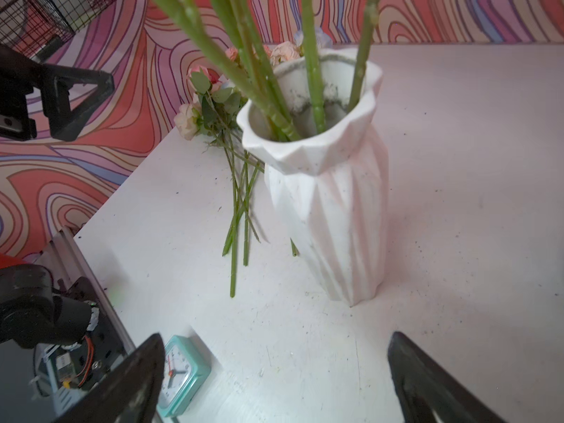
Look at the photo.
does the gripper need to shift right to line up with the bare stems at x=234, y=256
=> No
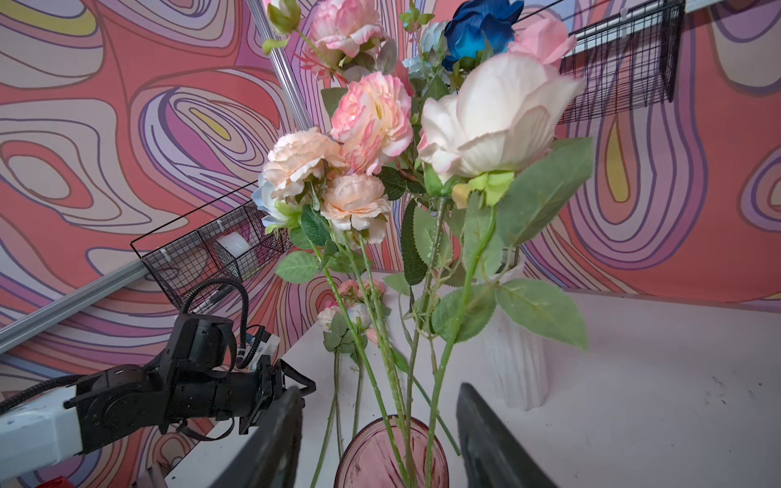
does the gripper need to shift right to line up with the tall fluted white vase
=> Yes
